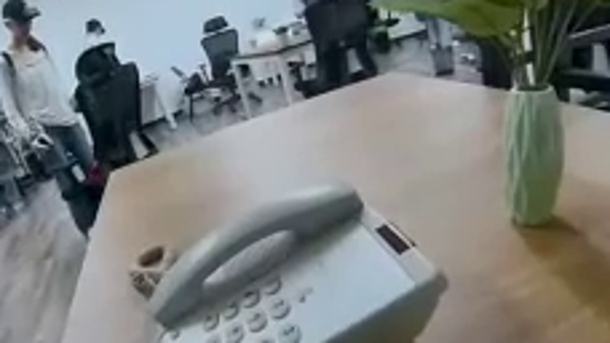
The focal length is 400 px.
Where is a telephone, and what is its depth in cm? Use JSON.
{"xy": [306, 290], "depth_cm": 27.2}
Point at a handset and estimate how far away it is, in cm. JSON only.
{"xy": [300, 215], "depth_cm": 31.4}
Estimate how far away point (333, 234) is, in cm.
30.5
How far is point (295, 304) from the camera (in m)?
0.268
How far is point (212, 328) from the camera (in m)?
0.296
